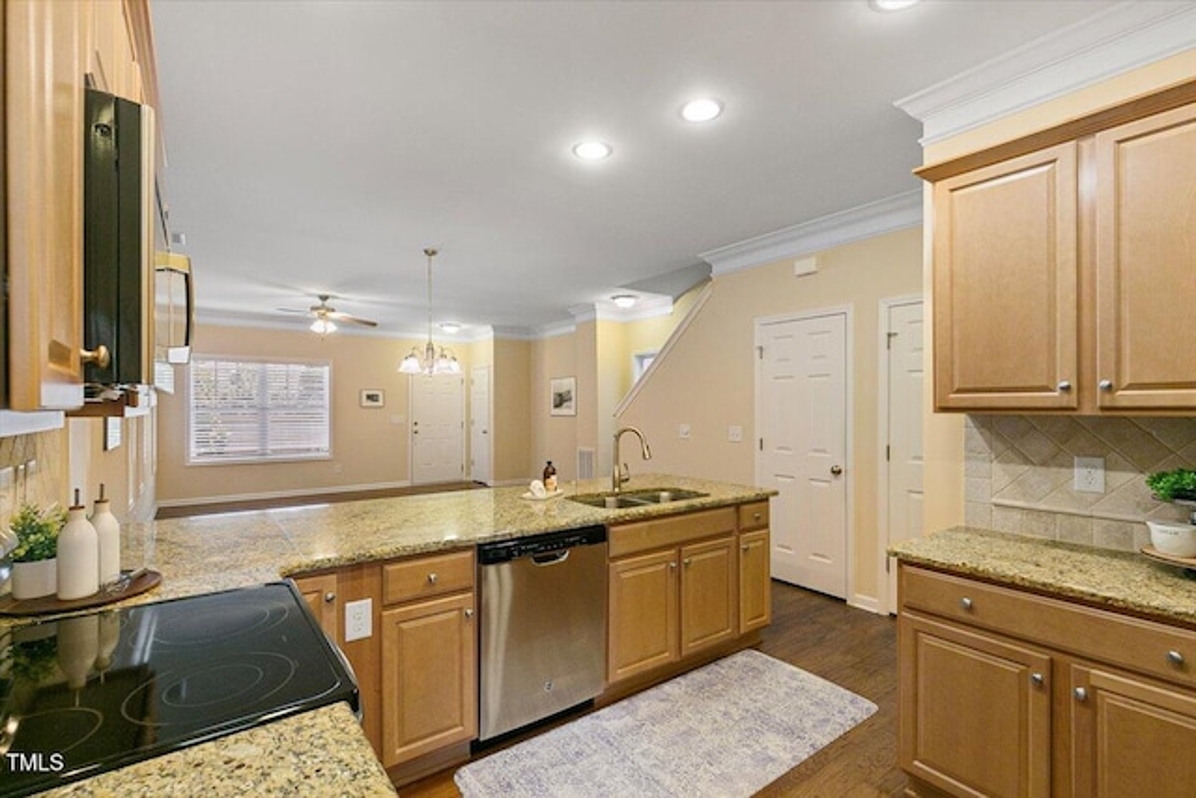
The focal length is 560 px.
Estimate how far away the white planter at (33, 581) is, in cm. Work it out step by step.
Edge pixels: (11, 578), (56, 578)
Actual size ≈ 10.8 cm
Size in pixels = 56 - 11 = 45 px
Distance = focal length × actual size / size in pixels = 560 × 10.8 / 45 = 134.4 cm
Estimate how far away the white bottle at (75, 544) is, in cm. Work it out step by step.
Edge pixels: (76, 488), (76, 600)
Actual size ≈ 26.6 cm
Size in pixels = 600 - 488 = 112 px
Distance = focal length × actual size / size in pixels = 560 × 26.6 / 112 = 133.0 cm
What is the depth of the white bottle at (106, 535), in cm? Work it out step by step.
Edge pixels: (100, 484), (113, 583)
Actual size ≈ 25.6 cm
Size in pixels = √((113 - 100)² + (583 - 484)²) = 100 px
Distance = focal length × actual size / size in pixels = 560 × 25.6 / 100 = 143.4 cm
